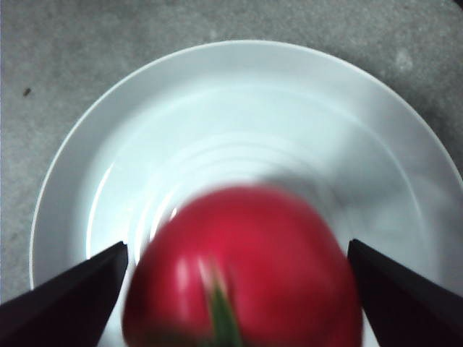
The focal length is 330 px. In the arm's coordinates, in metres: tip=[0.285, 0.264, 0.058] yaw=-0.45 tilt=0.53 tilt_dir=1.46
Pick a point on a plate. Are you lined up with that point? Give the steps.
Plate: at (239, 108)
Where the gripper would land: (239, 250)
Gap right in the image ≈ -0.005 m
Gap up in the image ≈ 0.063 m
Image right, in the arm's axes = (cos(yaw), sin(yaw)) = (cos(-0.45), sin(-0.45)) = (0.900, -0.435)
Image up, in the arm's axes = (-sin(yaw), cos(yaw)) = (0.435, 0.900)
Move = gap right * image right + gap up * image up = -0.005 * (0.900, -0.435) + 0.063 * (0.435, 0.900) = (0.023, 0.059) m
Target = tip + move = (0.285, 0.264) + (0.023, 0.059) = (0.308, 0.323) m
Distance to move = sqrt(0.023^2 + 0.059^2) = 0.063 m
Lined up (within 0.02 m)? 0.063 >= 0.02, so no
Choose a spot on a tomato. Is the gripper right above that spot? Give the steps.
Tomato: at (246, 267)
Where the gripper would land: (239, 250)
Gap right in the image ≈ 0.009 m
Gap up in the image ≈ 0.001 m
Image right, in the arm's axes = (cos(yaw), sin(yaw)) = (cos(-0.45), sin(-0.45)) = (0.900, -0.435)
Image up, in the arm's axes = (-sin(yaw), cos(yaw)) = (0.435, 0.900)
Move = gap right * image right + gap up * image up = 0.009 * (0.900, -0.435) + 0.001 * (0.435, 0.900) = (0.009, -0.003) m
Target = tip + move = (0.285, 0.264) + (0.009, -0.003) = (0.294, 0.261) m
Distance to move = sqrt(0.009^2 + (-0.003)^2) = 0.009 m
Lined up (within 0.02 m)? 0.009 < 0.02, so yes
